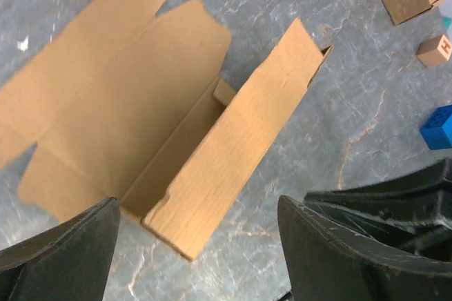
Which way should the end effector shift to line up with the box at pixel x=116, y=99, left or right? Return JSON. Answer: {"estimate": "left"}
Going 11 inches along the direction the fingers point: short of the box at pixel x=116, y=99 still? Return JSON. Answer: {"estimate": false}
